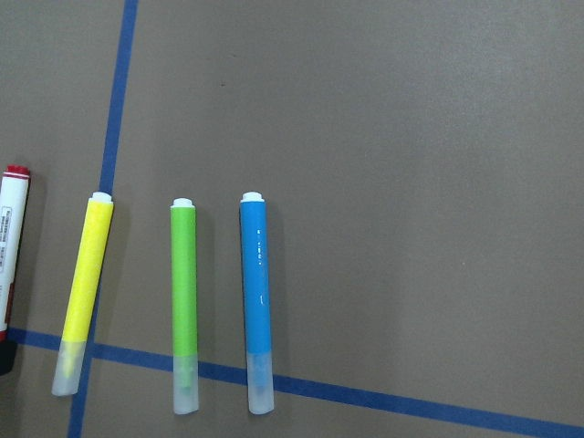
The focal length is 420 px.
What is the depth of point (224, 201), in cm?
27.4
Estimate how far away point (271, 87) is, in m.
0.27
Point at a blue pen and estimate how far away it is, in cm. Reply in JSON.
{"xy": [252, 205], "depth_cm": 25.9}
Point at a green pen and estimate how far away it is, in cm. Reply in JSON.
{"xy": [183, 212], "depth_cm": 26.4}
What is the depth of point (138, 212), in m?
0.28
